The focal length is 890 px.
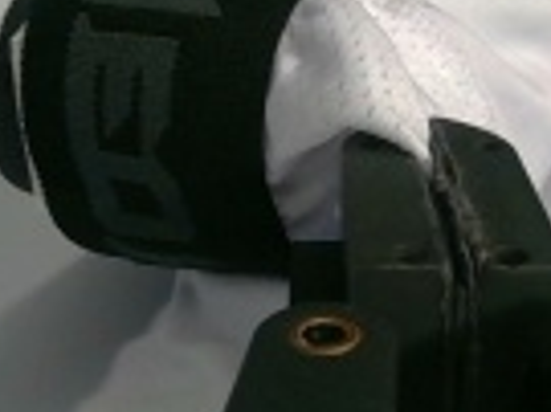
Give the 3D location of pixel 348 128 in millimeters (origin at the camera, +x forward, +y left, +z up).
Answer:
(105, -9, 9)

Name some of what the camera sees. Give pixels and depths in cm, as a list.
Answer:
- black waistband [140, 87]: 12.1 cm

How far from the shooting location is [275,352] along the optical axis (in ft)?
0.229

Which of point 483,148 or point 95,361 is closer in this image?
point 483,148

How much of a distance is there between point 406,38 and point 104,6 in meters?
0.040

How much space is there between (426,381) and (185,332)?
139 mm

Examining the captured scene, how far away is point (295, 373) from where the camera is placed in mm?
67

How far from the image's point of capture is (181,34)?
0.117m

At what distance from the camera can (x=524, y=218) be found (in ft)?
0.287

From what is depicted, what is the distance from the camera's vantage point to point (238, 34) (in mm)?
108

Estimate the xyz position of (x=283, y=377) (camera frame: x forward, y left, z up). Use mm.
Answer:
(67, -1, -13)

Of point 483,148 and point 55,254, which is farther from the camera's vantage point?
point 55,254

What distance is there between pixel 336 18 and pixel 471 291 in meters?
0.041

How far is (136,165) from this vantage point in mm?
133

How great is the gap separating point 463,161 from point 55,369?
0.127 meters

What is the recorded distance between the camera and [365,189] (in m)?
0.092

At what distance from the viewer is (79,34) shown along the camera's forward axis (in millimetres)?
119
